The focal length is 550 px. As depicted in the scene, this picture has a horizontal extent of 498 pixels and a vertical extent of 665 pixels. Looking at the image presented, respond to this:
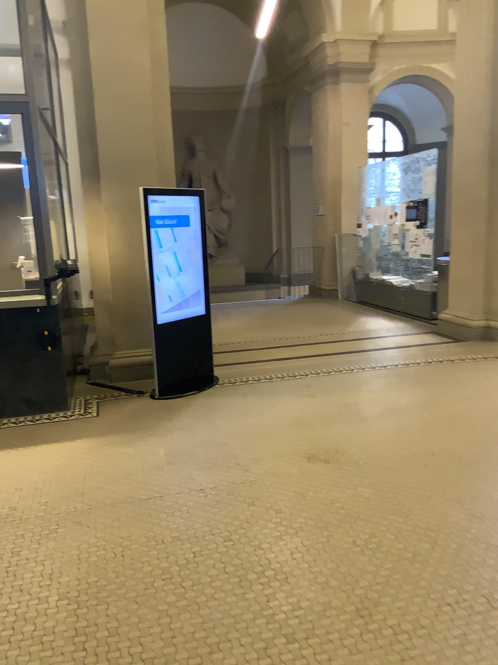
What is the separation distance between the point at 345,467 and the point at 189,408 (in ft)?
5.32

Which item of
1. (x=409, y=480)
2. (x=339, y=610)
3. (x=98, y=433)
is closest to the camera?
(x=339, y=610)

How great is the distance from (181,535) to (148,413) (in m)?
1.85

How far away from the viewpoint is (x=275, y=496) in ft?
10.0

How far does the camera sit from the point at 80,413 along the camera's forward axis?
4477mm

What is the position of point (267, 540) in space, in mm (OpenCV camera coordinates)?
(92, 1027, 2623)

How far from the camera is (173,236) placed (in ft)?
16.1

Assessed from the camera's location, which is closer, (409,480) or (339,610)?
(339,610)

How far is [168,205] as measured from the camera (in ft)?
15.8

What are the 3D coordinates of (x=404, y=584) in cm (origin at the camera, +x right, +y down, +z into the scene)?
(65, 107, 227)

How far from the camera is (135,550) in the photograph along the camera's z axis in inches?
101

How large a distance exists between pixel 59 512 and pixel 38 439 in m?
1.14

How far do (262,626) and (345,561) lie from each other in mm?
535

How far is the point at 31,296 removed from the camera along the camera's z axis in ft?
14.4

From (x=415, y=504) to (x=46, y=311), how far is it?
3.17m

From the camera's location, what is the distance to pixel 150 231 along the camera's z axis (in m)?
4.60

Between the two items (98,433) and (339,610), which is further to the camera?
(98,433)

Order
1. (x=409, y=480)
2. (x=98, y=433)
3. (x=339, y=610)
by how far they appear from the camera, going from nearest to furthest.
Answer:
(x=339, y=610)
(x=409, y=480)
(x=98, y=433)

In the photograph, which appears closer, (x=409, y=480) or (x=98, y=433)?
(x=409, y=480)

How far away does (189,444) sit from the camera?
12.5 ft

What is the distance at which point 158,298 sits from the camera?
4758mm

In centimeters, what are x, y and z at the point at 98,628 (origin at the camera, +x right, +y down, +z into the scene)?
(-57, 116, 209)

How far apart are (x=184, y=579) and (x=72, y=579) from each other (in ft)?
1.61
